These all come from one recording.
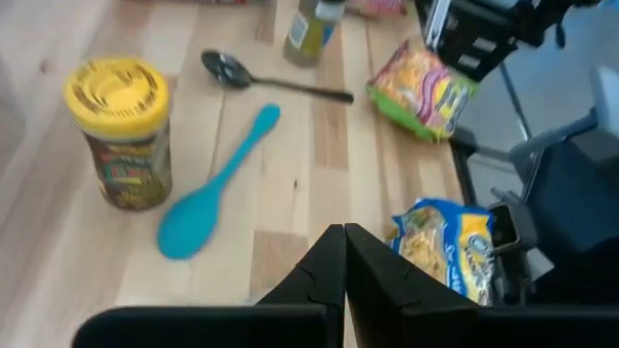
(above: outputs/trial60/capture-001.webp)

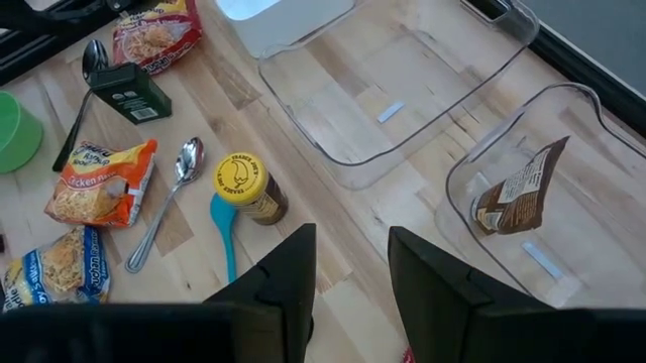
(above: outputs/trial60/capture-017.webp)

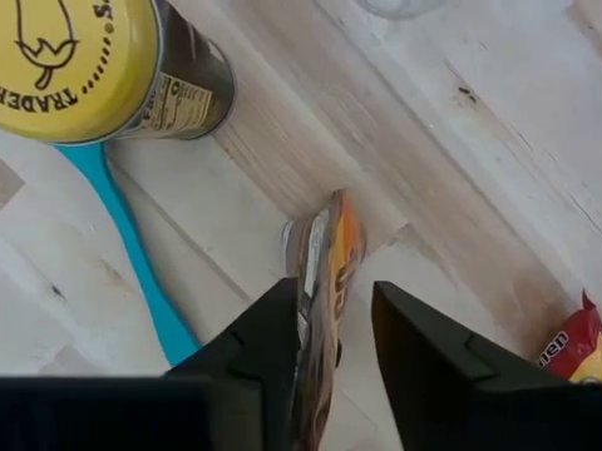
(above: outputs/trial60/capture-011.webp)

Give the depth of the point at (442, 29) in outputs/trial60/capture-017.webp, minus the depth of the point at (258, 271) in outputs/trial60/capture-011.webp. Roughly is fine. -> 25 centimeters
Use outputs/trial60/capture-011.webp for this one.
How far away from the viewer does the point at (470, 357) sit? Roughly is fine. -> 6 centimeters
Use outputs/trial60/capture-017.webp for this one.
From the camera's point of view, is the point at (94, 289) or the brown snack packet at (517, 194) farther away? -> the point at (94, 289)
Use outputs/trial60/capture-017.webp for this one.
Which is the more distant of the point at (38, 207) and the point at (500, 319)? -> the point at (38, 207)
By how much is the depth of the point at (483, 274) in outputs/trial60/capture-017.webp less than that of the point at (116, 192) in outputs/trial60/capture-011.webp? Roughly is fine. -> 13 centimeters
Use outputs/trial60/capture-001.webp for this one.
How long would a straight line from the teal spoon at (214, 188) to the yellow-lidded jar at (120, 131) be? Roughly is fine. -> 11 centimeters
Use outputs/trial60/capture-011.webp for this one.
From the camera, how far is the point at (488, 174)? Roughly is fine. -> 20 centimeters
